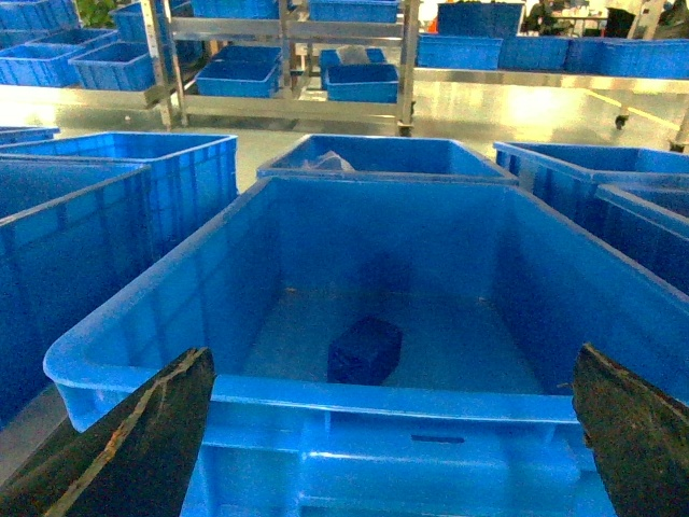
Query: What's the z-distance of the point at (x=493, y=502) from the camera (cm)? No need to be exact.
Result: 17 cm
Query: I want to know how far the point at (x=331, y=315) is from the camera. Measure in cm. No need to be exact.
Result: 54 cm
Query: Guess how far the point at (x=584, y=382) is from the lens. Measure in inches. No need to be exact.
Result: 4 in
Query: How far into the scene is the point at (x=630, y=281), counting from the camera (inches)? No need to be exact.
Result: 11 in
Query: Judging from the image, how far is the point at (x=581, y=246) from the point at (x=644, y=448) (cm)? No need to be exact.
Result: 31 cm
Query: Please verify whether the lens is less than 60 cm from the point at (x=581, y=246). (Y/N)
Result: Y
